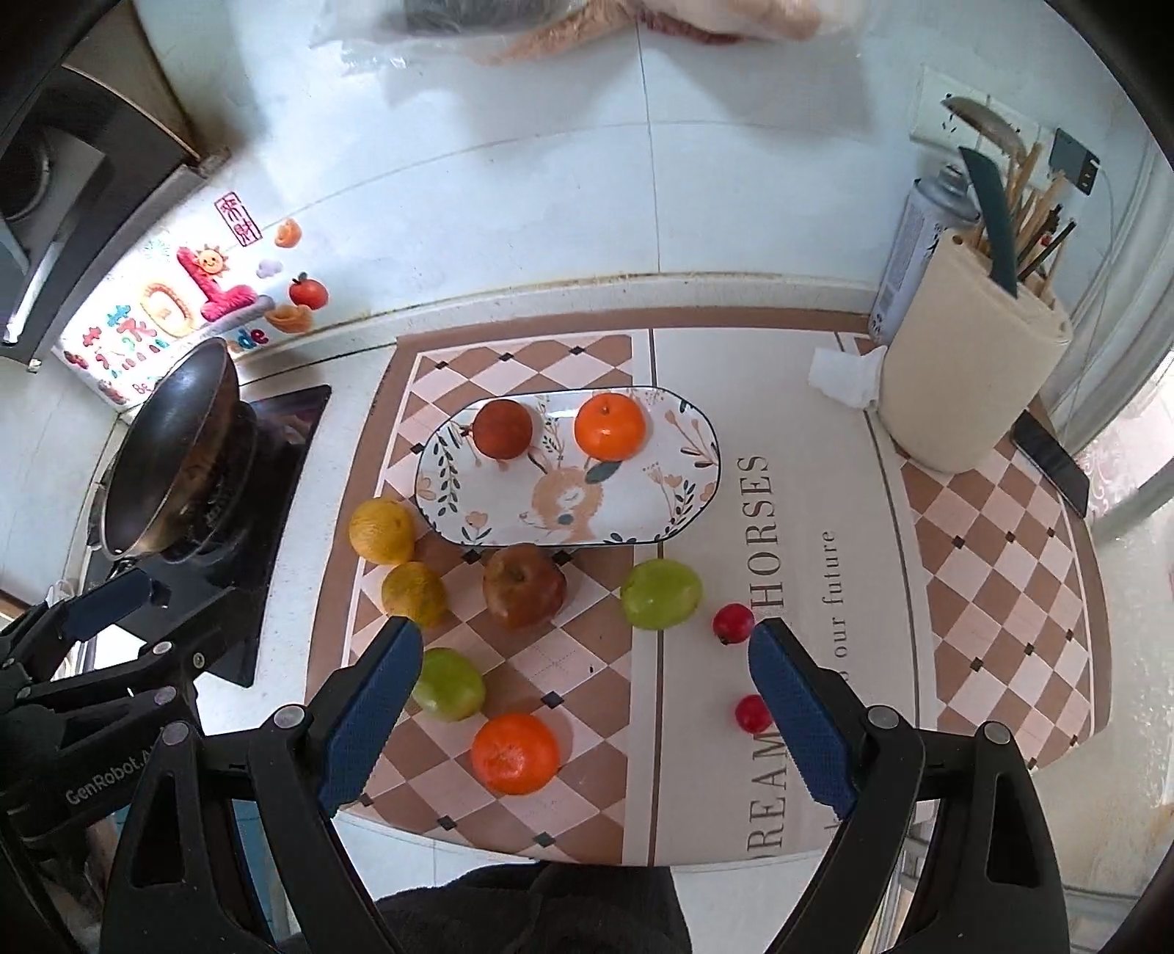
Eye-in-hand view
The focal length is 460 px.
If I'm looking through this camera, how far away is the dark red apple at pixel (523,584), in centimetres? roughly 32.8 centimetres
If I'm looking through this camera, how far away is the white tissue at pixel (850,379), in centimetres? roughly 41.5 centimetres
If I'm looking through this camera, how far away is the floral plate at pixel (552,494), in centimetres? roughly 41.0 centimetres
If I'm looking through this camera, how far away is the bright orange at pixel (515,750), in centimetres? roughly 28.2 centimetres
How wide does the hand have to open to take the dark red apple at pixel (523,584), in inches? roughly 2.4 inches
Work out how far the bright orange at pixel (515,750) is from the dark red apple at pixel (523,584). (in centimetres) roughly 12.3 centimetres
